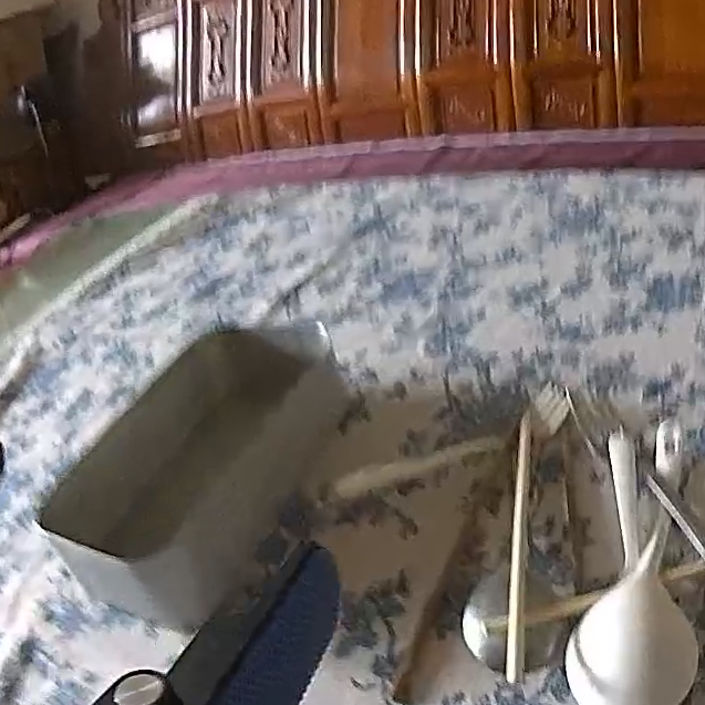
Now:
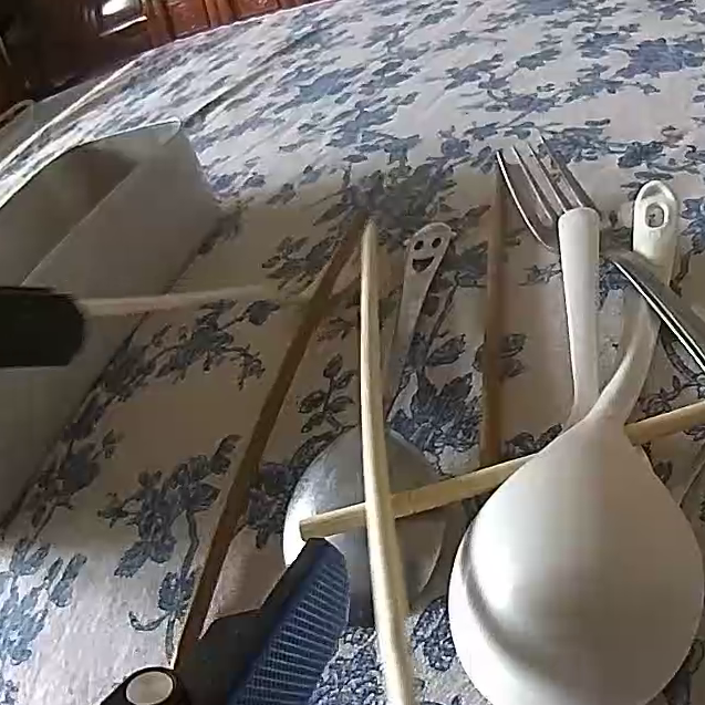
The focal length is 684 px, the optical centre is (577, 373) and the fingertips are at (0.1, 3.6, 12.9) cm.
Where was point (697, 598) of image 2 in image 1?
[694, 663]
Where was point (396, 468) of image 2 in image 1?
[532, 594]
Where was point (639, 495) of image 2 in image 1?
[666, 610]
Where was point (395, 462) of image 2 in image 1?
[531, 590]
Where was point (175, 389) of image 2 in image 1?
[351, 535]
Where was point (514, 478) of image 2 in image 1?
[601, 601]
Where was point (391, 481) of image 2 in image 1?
[527, 601]
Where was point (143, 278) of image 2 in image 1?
[304, 450]
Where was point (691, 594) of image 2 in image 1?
[691, 661]
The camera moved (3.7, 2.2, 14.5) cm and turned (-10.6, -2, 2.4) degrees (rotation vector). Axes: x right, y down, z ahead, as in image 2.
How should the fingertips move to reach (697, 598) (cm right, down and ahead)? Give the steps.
In image 1: (694, 663)
Lens distortion: too large to triangulate
Depth by eye ≈ 12.8 cm
Right of the camera ≈ 2.4 cm
Down from the camera ≈ 4.4 cm
Offset = (right, down, depth) - fingertips = (2.4, 4.4, 12.8) - (0.1, 3.6, 12.9) = (2.3, 0.8, -0.1) cm
Would closing now pinch that exact spot? maybe
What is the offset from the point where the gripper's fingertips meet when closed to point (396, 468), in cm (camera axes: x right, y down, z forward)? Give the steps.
In image 1: (532, 594)
Lens distortion: small
Without the rotation = (532, 594) rotated by (10.6, 2, -2.4) degrees = (564, 462)
Disparity in x = 564 - 396 = 168 px
Pixels from centre = 564 - 577 = -13 px
Depth = (focal length × move right - pixels from centre × move ahead) / disparity = (684 × 3.7 - (-13) × 14.5) / 168 = (2530.8 - (-188.5)) / 168 = 2719.3 / 168 = 16.2 cm
Right of the camera = (x - centre x) × depth / focal length = (396 - 577) × 16.2 / 684 = -4.3 cm
Down from the camera = (y - centre y) × depth / focal length = (468 - 373) × 16.2 / 684 = 2.2 cm
Offset = (right, down, depth) - fingertips = (-4.3, 2.2, 16.2) - (0.1, 3.6, 12.9) = (-4.4, -1.4, 3.3) cm
Would closing now pinch that exact spot? no
